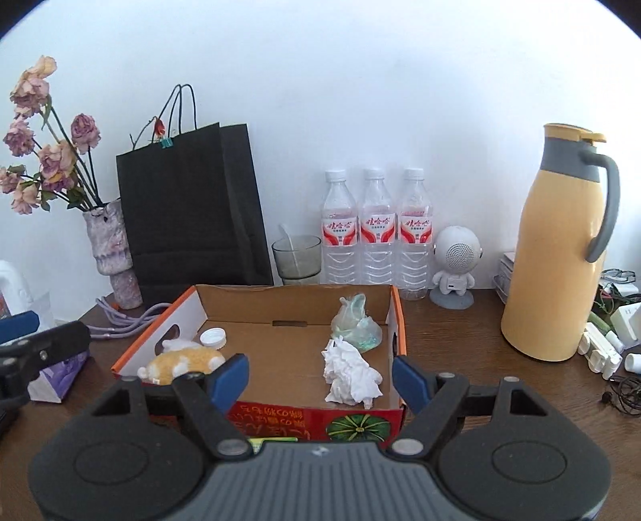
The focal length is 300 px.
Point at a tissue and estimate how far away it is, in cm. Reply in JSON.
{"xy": [355, 382], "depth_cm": 30.9}
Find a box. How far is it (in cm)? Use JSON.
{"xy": [281, 328], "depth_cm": 46.7}
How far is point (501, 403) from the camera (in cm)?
6.9
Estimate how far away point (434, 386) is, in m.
0.097
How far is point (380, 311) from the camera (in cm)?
44.2
